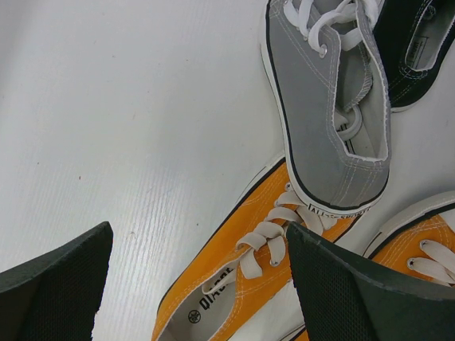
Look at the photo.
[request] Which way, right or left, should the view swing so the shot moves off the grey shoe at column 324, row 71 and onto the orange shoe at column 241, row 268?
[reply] Left
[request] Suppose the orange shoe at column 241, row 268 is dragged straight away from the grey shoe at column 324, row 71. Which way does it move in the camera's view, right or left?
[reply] Left
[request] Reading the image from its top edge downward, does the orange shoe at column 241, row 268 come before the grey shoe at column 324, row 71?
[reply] No
